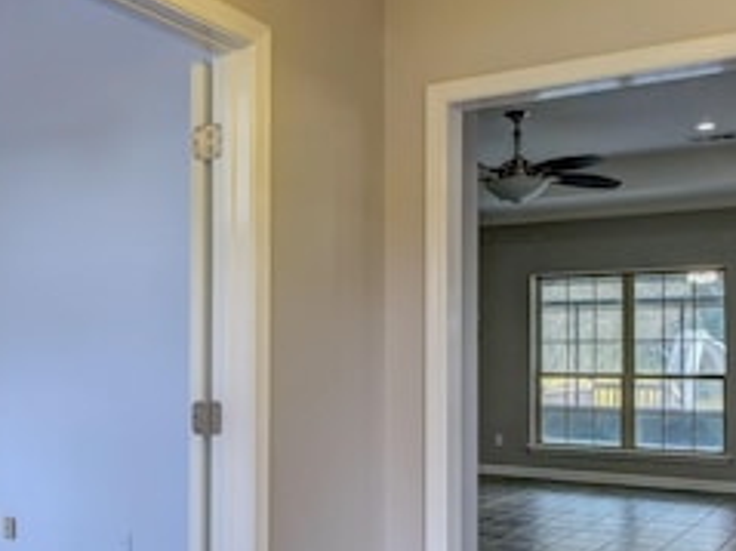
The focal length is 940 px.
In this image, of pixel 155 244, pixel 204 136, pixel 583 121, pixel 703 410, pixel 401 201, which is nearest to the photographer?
pixel 204 136

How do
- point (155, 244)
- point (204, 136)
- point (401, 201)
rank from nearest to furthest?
point (204, 136) → point (401, 201) → point (155, 244)

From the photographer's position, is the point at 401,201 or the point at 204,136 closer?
the point at 204,136

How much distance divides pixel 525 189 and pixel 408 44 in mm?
3103

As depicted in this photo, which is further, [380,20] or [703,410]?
[703,410]

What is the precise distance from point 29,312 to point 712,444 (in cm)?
656

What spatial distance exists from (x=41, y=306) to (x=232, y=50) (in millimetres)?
2877

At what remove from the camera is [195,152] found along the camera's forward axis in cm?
256

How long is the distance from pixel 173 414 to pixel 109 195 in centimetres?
119

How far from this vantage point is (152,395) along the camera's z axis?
14.8 ft

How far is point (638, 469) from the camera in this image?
9219 millimetres

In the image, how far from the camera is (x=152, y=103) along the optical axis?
15.4 ft

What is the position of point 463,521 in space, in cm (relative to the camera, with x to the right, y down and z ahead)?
(32, 84, 313)

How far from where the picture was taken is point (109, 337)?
185 inches

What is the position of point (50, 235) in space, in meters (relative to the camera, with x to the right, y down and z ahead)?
(-1.71, -0.21, 4.97)

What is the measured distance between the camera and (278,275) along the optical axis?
2.56 m

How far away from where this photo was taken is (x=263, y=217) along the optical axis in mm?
2498

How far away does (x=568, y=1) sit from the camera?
292cm

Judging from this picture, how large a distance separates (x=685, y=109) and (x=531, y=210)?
309cm

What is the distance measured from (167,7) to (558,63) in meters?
1.20

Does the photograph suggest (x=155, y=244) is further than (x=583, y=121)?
No

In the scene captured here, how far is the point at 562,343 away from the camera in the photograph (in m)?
9.83

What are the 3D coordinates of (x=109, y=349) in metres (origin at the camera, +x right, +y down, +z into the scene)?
(-1.32, 0.38, 4.69)
